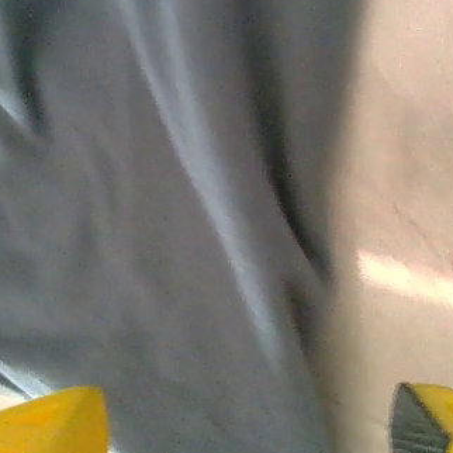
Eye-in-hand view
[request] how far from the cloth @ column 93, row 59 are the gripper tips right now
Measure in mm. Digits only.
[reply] 110
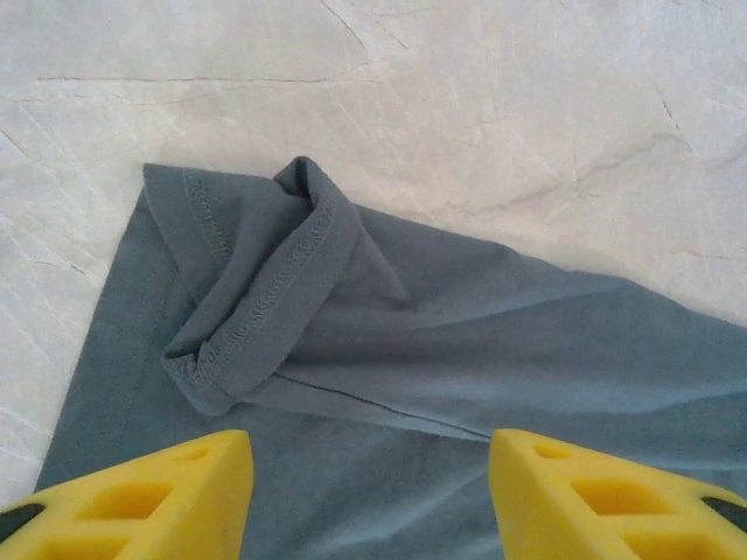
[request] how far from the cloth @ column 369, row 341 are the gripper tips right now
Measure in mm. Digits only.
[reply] 93
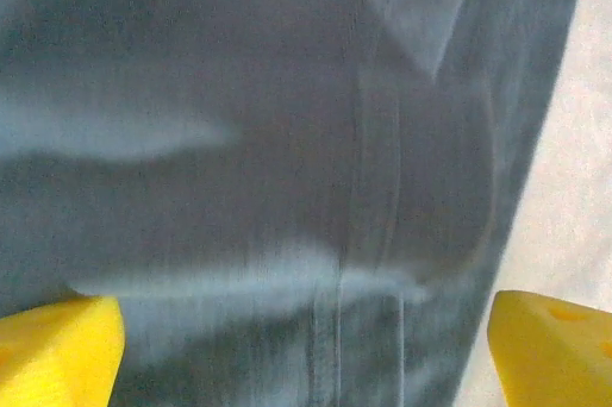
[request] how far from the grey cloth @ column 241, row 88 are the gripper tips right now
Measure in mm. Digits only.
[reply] 49
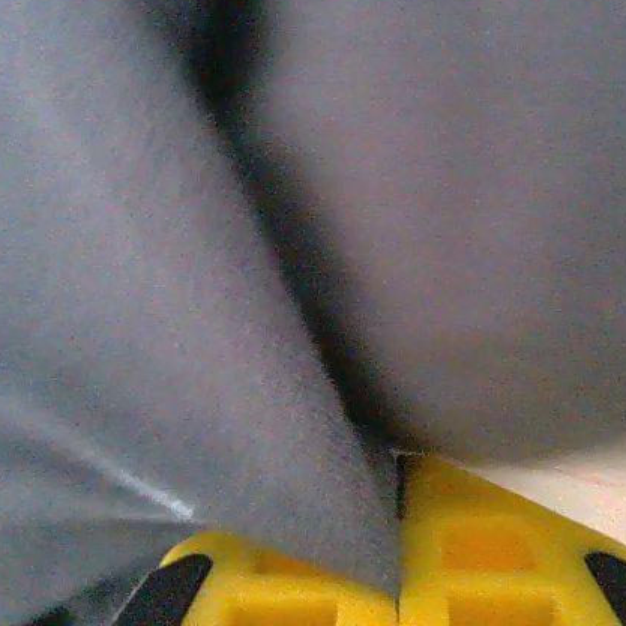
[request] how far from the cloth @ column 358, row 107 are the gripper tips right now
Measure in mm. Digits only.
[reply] 66
